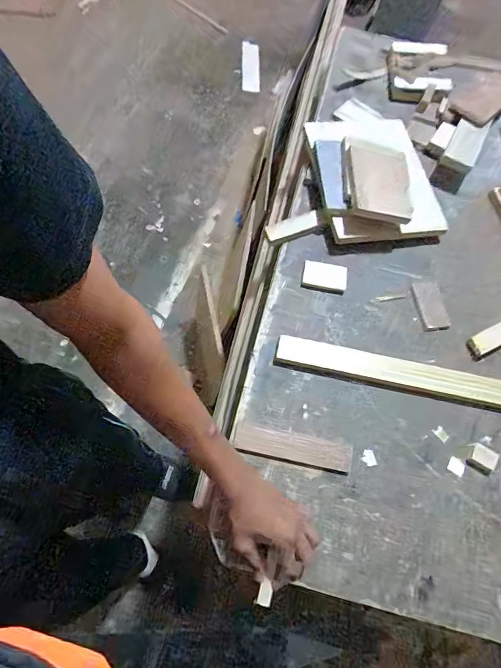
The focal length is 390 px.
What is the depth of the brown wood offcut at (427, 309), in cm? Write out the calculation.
Endpoints: (421, 281), (437, 331)
Real size ≈ 9.3 cm
Size in the image = √((437 − 421)² + (331 − 281)²) = 52 px
Depth = focal length × real size ÷ size in the image = 390 × 9.3 ÷ 52 = 69.8 cm
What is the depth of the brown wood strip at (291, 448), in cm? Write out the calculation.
Endpoints: (234, 435), (351, 461)
Real size ≈ 17.9 cm
Size in the image = √((351 − 234)² + (461 − 435)²) = 120 px
Depth = focal length × real size ÷ size in the image = 390 × 17.9 ÷ 120 = 58.2 cm
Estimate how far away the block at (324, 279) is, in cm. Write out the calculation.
Endpoints: (301, 274), (347, 282)
Real size ≈ 8.1 cm
Size in the image = √((347 − 301)² + (282 − 274)²) = 47 px
Depth = focal length × real size ÷ size in the image = 390 × 8.1 ÷ 47 = 67.2 cm
